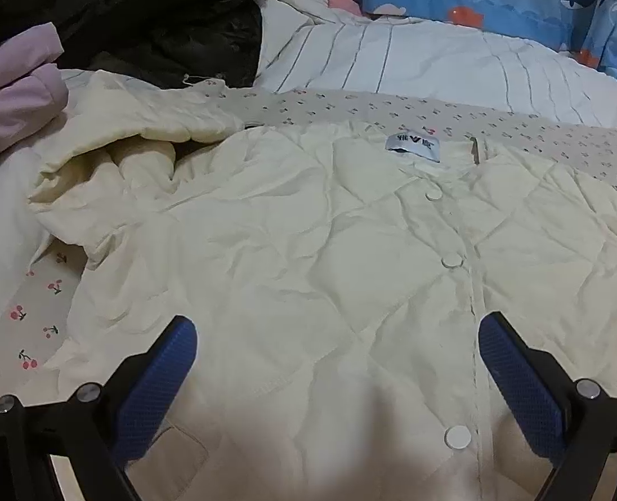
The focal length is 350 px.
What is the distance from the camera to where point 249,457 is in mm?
149

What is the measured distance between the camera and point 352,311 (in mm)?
204

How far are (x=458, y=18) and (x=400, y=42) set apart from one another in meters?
0.27

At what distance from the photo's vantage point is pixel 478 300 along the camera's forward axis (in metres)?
0.21

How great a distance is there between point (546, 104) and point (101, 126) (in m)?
0.66

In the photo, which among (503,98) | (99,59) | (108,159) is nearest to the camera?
(108,159)

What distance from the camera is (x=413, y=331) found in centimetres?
19.4

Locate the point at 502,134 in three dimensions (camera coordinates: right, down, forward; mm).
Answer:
(271, -160, 414)

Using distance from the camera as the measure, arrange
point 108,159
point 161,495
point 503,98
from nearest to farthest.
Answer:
point 161,495 < point 108,159 < point 503,98

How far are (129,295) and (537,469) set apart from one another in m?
0.26

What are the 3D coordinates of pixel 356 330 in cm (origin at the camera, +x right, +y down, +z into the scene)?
(2.7, 4.7, 19.7)

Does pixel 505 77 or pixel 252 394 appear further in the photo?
pixel 505 77

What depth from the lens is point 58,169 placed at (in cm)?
19.3

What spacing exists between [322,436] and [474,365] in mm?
95

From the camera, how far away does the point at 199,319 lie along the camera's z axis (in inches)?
7.76

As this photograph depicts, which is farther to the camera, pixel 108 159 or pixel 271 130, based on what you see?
pixel 271 130

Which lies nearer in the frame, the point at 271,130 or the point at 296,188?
the point at 296,188

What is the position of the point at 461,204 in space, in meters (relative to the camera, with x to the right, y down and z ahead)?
(0.134, -0.039, 0.284)

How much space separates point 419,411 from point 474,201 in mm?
202

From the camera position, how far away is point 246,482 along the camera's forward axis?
0.14 metres

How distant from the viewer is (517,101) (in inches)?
18.85

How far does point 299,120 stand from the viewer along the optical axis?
42.9 cm

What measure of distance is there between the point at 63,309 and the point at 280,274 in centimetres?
17.1
